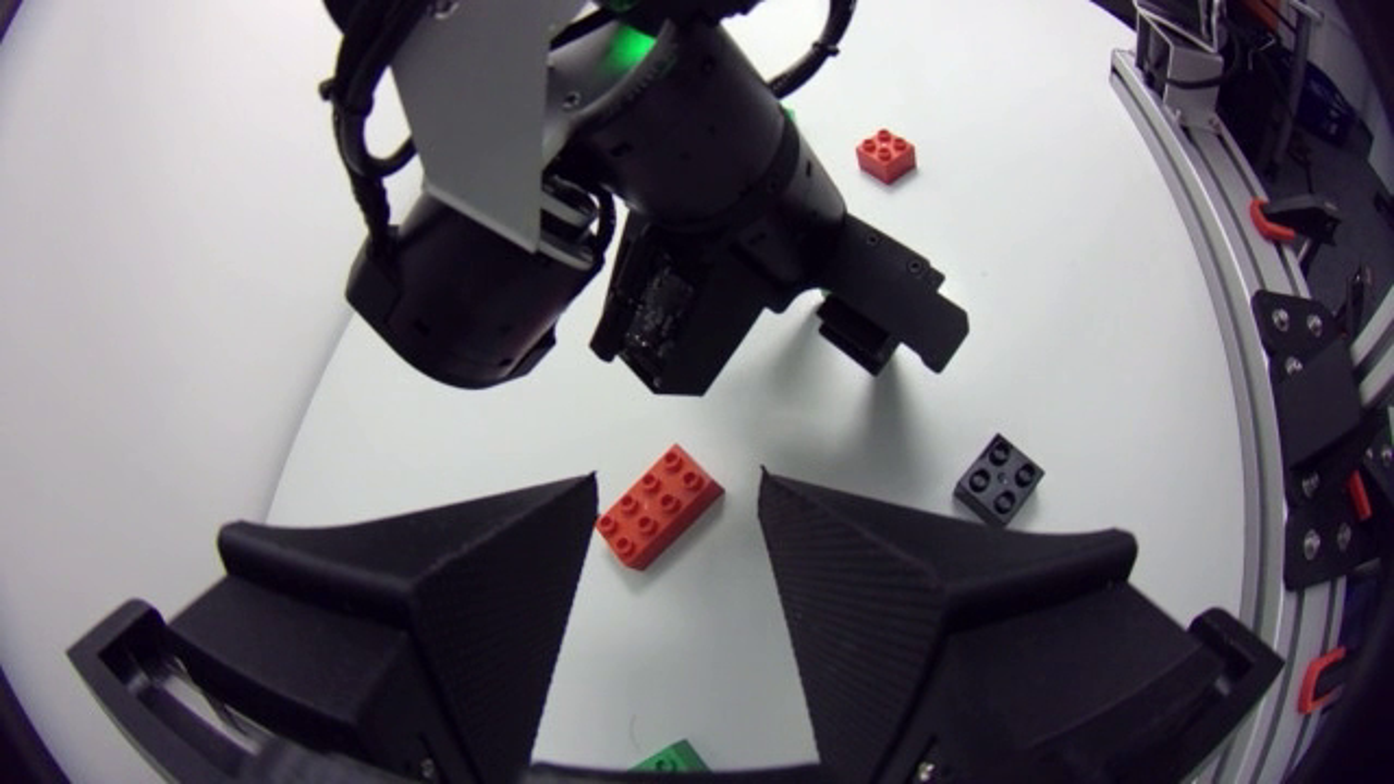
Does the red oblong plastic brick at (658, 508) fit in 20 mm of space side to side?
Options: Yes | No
No
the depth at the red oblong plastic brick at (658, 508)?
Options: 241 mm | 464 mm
241 mm
